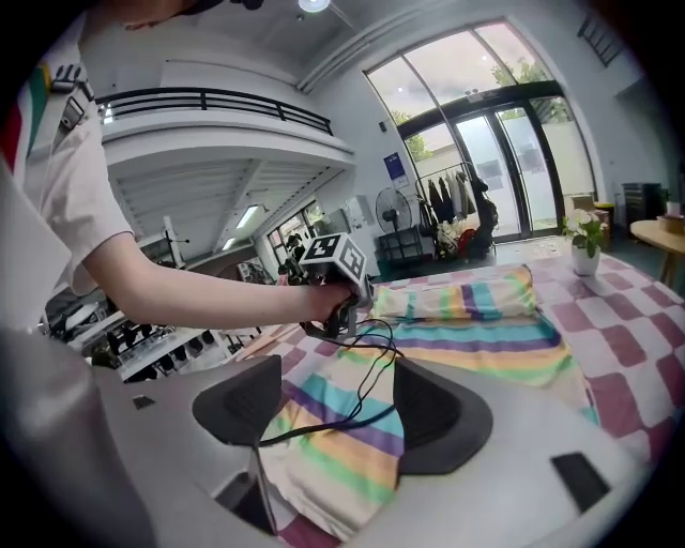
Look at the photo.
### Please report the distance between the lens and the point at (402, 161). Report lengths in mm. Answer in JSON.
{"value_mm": 2446}

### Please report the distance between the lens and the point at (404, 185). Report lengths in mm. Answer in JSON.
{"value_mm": 2627}

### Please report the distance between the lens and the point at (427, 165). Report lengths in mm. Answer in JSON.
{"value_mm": 2432}

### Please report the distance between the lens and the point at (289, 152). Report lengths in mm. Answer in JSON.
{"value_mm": 1816}

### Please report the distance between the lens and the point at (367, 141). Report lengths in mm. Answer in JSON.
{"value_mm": 2612}

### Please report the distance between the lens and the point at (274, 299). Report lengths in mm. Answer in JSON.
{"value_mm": 187}

